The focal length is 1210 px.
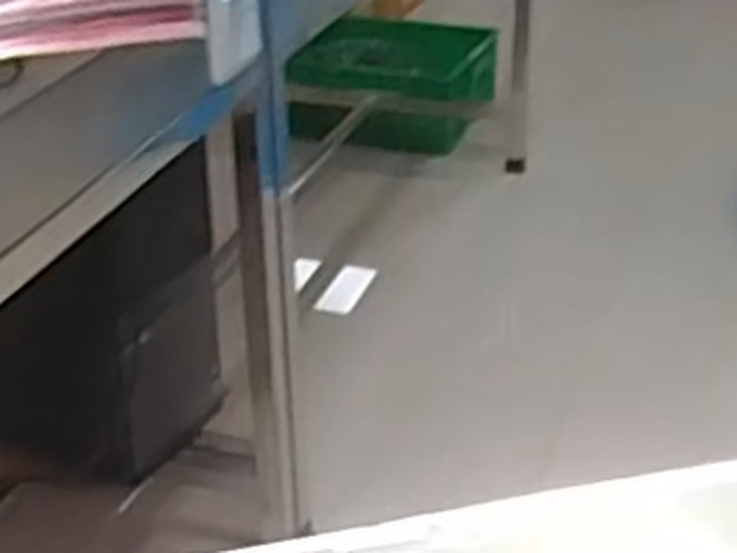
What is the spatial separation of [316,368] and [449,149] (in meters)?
0.50

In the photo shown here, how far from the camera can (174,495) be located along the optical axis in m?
1.32

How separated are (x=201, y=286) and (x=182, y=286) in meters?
0.03

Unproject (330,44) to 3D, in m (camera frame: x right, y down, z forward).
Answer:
(-0.077, -0.466, 2.454)

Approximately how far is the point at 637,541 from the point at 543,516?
2.9 centimetres

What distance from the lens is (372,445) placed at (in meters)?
2.33

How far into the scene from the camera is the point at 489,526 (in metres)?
0.37

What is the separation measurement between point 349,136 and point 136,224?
42.57 inches

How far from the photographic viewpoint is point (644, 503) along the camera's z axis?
369mm

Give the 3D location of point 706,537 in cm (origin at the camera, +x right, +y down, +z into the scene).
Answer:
(9.9, 7.7, 35.8)

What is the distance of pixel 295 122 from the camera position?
2.15 meters

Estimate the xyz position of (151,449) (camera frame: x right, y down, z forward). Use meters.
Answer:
(-0.233, 0.186, 1.287)

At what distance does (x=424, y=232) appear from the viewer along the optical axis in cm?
228.7

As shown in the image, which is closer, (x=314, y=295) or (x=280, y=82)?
(x=280, y=82)

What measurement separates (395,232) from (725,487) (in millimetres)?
1911

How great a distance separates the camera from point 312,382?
7.528 ft

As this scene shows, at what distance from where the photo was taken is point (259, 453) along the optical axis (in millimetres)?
1289

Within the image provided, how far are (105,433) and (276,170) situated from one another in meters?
0.33

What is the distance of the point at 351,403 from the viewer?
231.7cm
